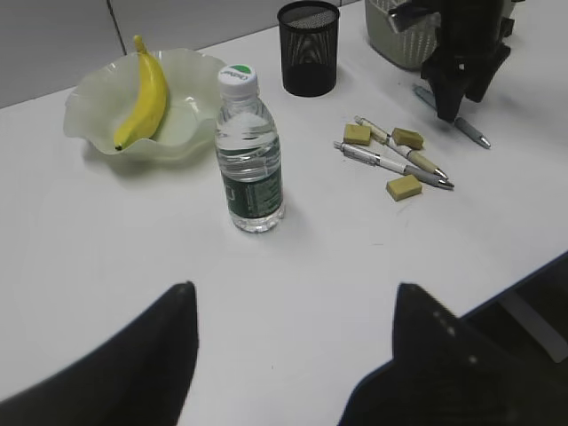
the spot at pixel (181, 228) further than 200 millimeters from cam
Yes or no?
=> Yes
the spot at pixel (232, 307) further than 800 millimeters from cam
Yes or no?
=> No
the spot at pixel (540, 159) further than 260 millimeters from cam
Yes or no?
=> Yes
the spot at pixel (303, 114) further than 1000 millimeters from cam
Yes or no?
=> No
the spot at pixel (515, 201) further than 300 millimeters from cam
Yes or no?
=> Yes
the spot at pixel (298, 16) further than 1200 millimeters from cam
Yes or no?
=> No
